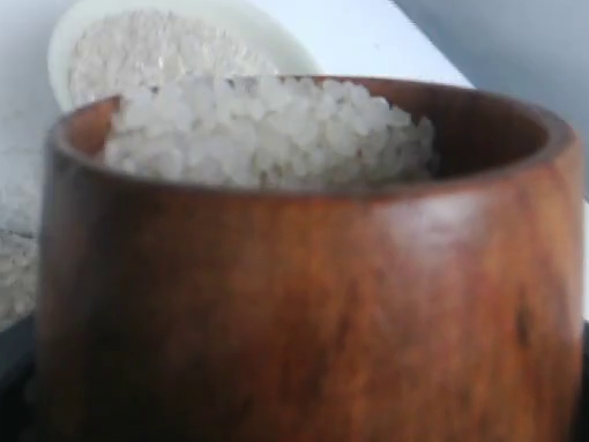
* **sensor-to-cup at (307,308) distance:** 0.056 m
* **the cup at (307,308) to the point at (409,439) dist:** 0.018 m
* **more distant of the point at (267,277) / the point at (220,14):** the point at (220,14)
* **farther of the point at (409,439) and the rice-filled bowl at (181,23):** the rice-filled bowl at (181,23)
* **the point at (102,264)/the point at (333,73) closer to camera:** the point at (102,264)
* **farther target (the point at (578,34), the point at (508,343)):** the point at (578,34)
* **the rice-filled bowl at (181,23)–the point at (267,277) distance:** 0.246 m
